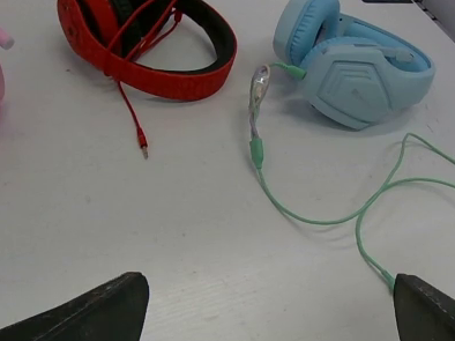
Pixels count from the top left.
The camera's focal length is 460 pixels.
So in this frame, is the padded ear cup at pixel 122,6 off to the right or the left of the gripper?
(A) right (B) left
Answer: B
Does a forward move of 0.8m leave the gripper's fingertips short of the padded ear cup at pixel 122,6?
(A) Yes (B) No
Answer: B
